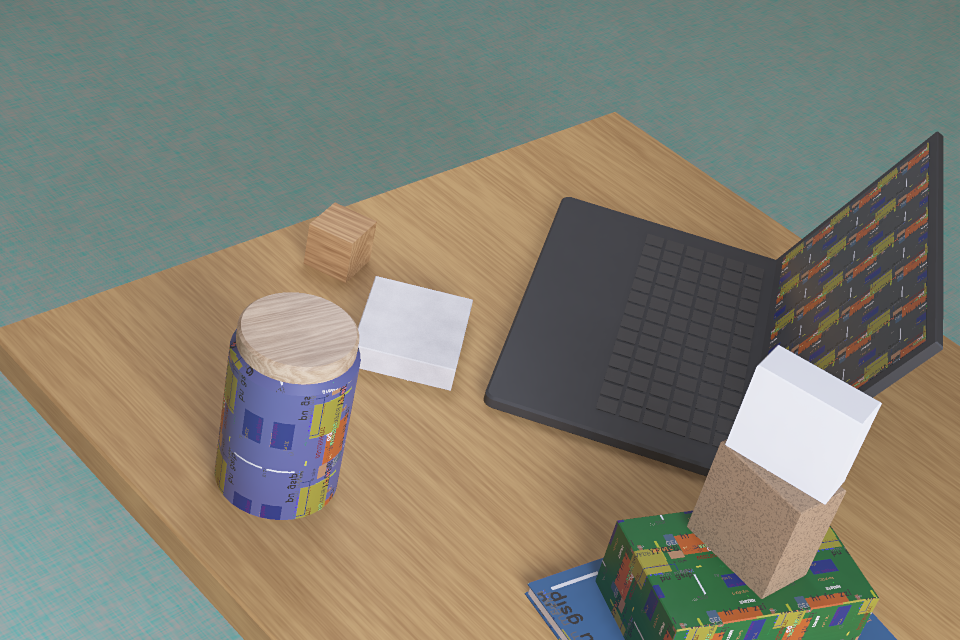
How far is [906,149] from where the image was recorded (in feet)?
9.668

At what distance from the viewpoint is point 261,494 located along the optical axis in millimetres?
1024

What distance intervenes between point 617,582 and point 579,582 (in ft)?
0.123

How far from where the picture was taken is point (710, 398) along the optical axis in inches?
48.20

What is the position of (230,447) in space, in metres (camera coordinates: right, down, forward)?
(-0.168, 0.086, 1.017)

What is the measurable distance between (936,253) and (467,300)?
0.371 meters

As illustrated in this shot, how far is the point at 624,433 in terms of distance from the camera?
117.0 cm

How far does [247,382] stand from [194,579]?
0.490ft

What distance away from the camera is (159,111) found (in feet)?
8.331

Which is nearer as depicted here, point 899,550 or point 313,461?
point 313,461

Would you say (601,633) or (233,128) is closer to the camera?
(601,633)

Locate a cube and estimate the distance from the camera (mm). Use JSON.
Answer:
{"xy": [339, 242], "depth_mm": 1249}

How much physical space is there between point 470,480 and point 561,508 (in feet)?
0.229

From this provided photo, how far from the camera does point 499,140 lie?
8.788 ft

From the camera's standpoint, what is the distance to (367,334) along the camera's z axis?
1187 millimetres

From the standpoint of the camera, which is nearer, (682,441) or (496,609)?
(496,609)

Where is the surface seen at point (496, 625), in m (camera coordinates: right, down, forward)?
(0.011, 0.204, 1.011)

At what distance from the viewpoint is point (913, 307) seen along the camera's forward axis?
1.108 meters
